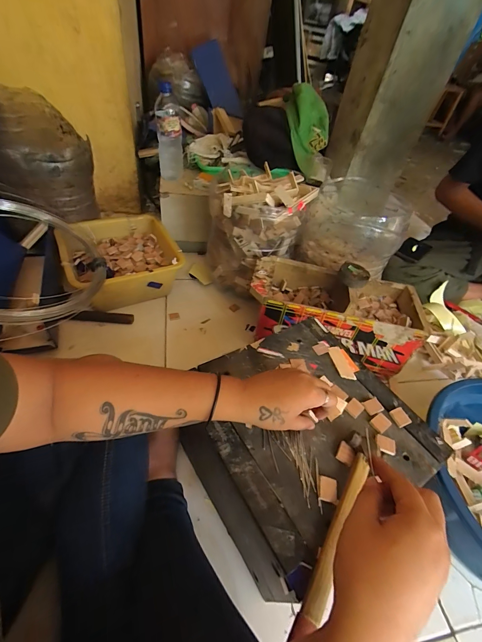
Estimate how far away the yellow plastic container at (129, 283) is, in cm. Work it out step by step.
Edge pixels: (66, 279), (180, 249)
True span ~ 32.0 cm
Span in pixels = sqrt((180 - 66)**2 + (279 - 249)**2) = 118 px
Focal length ~ 300 px
Depth = focal length * true span / span in pixels = 300 * 32.0 / 118 = 81.4 cm
